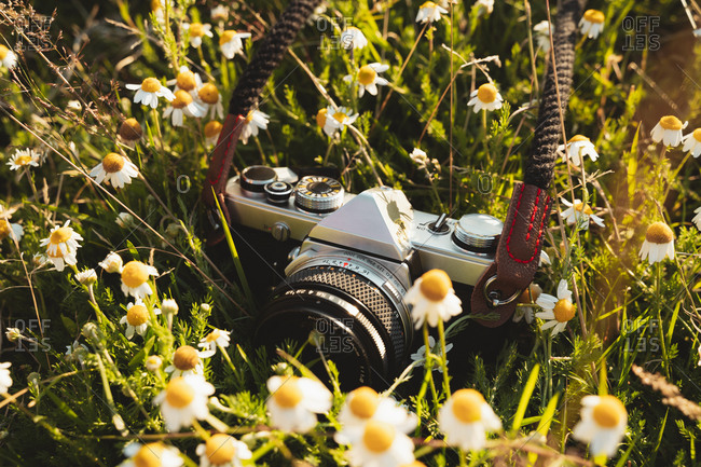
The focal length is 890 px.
| sensor-to-camera lens distance | 39.9 cm |
| sensor-to-vintage film camera distance | 42.4 cm |
| sensor-to-red leather strap end at (513, 255) distance | 40.3 cm |
